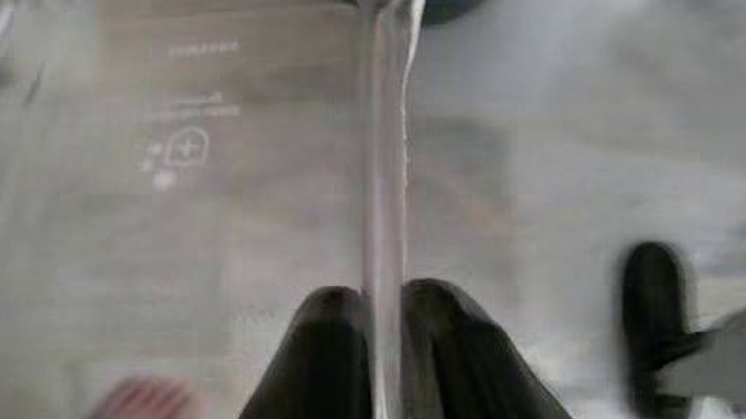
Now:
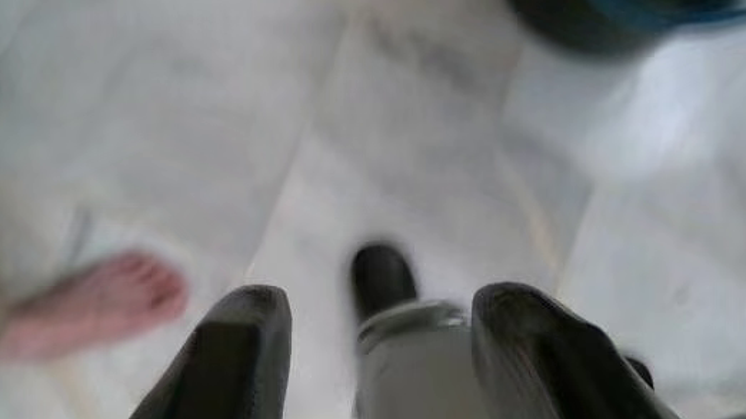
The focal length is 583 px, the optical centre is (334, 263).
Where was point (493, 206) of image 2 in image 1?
[418, 202]
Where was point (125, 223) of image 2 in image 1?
[107, 362]
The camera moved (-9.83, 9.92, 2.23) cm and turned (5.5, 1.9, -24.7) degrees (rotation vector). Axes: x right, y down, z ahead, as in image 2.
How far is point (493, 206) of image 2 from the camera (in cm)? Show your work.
Same point in image 1: (418, 202)
Lens distortion: small
Without the rotation = (418, 202) rotated by (-5.5, -1.9, 24.7) degrees = (405, 293)
Parallax in x = 405 - 493 = -88 px
Pixels from centre = 405 - 334 = 71 px
Depth = (focal length * move right - pixels from centre * move ahead) / parallax = (583 * (-9.83) - 71 * 2.23) / (-88) = (-5730.89 - 158.33) / (-88) = -5889.22 / (-88) = 66.9 cm
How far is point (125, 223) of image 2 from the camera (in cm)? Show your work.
Same point in image 1: (107, 362)
Lens distortion: small
Without the rotation = (107, 362) rotated by (-5.5, -1.9, 24.7) degrees = (49, 309)
Parallax in y = 309 - 223 = 86 px
Pixels from centre = 309 - 263 = 46 px
Depth = (focal length * move down - pixels from centre * move ahead) / parallax = (583 * 9.92 - 46 * 2.23) / 86 = (5783.36 - 102.58) / 86 = 5680.78 / 86 = 66.1 cm
